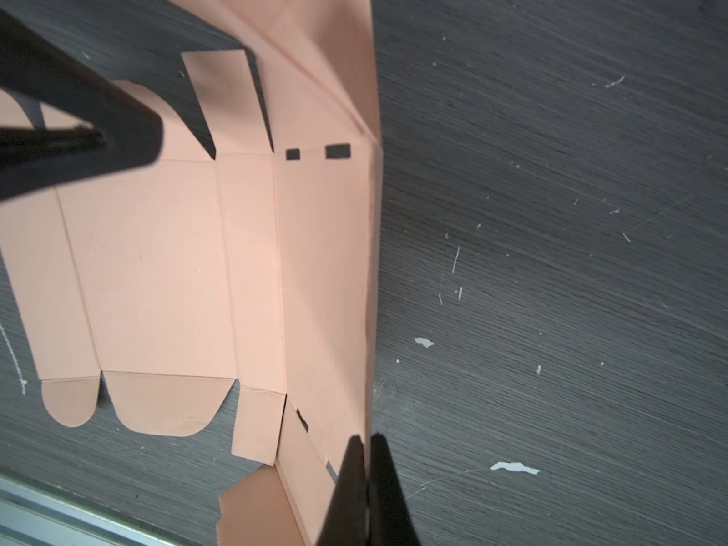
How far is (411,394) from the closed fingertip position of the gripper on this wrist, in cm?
13.0

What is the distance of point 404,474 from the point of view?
22.4cm

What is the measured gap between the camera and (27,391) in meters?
0.229

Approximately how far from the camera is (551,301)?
20.3cm

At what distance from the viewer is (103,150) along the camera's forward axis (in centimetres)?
10.1

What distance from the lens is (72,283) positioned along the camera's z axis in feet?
0.674

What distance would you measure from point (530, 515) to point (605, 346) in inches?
5.12

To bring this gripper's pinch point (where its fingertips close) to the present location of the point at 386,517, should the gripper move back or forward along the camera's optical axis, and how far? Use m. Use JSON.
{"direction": "back", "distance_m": 0.032}

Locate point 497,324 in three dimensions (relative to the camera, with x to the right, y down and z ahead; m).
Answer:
(0.091, 0.033, 0.206)

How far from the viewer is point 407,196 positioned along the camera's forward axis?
0.198m

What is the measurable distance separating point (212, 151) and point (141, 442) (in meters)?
0.207

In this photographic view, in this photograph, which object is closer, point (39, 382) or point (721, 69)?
point (721, 69)

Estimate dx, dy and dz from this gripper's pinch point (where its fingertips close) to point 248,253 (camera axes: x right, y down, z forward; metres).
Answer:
(-0.073, -0.063, 0.101)

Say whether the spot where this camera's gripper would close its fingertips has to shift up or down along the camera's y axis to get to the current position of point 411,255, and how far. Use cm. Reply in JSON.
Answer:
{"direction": "up", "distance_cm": 6.2}

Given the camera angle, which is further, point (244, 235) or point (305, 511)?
point (244, 235)

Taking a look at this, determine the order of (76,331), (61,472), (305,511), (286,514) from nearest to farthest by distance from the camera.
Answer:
1. (305,511)
2. (286,514)
3. (76,331)
4. (61,472)

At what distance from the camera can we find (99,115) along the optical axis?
0.094m

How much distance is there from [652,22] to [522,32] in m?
0.075

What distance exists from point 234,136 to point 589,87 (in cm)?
21.5

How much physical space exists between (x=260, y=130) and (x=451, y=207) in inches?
4.87

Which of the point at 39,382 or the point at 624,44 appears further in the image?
the point at 39,382

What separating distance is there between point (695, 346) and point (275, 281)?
28.4cm

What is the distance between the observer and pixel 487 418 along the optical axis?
0.707 feet

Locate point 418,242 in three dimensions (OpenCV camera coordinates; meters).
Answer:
(0.036, -0.019, 0.201)

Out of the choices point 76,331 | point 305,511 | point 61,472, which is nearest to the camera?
point 305,511

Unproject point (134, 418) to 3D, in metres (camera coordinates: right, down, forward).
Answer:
(-0.168, 0.101, 0.226)

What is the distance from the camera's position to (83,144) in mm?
101
